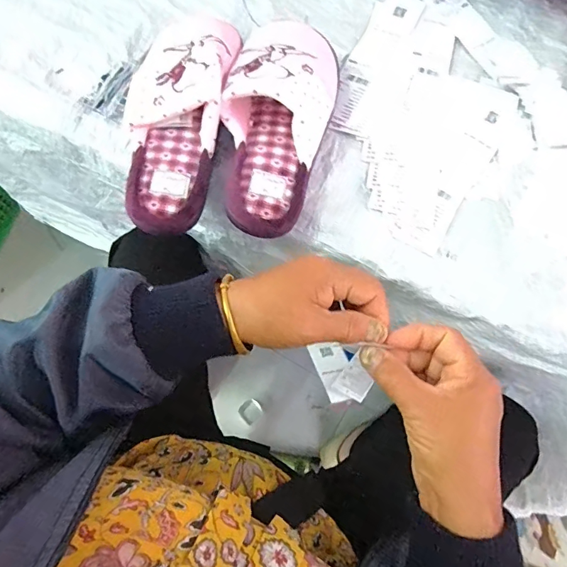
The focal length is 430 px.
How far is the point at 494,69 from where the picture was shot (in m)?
0.469

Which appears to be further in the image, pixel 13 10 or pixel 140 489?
pixel 13 10

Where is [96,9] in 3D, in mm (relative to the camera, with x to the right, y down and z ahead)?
(-217, -317, 497)

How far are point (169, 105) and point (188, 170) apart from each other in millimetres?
66

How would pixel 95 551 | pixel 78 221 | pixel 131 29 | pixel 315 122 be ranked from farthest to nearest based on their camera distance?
pixel 78 221
pixel 131 29
pixel 315 122
pixel 95 551

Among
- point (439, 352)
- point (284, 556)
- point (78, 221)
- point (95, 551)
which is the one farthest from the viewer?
point (78, 221)

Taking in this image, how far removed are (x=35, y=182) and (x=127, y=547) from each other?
517 mm

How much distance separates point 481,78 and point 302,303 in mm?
367

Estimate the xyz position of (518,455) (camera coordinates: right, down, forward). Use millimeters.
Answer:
(259, 189, 473)

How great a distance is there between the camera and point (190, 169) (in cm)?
41.3

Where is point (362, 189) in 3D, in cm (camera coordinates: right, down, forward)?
(8.0, -9.5, 43.5)

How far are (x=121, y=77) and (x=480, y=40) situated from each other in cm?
40.6

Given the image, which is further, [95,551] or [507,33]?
[507,33]

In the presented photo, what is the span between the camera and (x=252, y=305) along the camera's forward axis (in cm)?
30.3

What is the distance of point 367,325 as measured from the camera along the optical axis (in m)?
0.316

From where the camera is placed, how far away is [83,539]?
0.213 m

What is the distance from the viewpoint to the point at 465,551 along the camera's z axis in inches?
11.19

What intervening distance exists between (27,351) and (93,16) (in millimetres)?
418

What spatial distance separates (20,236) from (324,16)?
0.835 metres

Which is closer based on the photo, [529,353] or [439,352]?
[439,352]

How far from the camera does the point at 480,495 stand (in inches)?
10.39

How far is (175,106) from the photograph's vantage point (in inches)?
16.32

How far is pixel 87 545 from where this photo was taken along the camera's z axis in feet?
0.691
